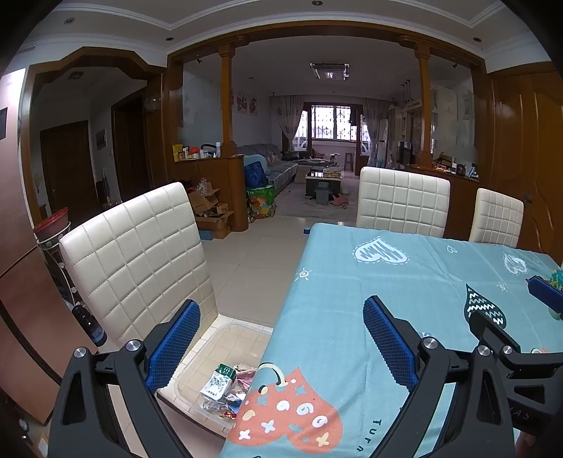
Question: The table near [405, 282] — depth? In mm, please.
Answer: 445 mm

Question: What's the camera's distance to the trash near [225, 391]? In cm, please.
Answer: 41.7 cm

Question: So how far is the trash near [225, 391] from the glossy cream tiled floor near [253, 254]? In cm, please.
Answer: 164.3 cm

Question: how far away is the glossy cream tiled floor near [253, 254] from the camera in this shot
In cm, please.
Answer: 203.8 cm

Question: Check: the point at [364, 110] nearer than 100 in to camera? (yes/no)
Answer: no

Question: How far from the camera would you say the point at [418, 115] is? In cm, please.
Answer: 297.3 cm

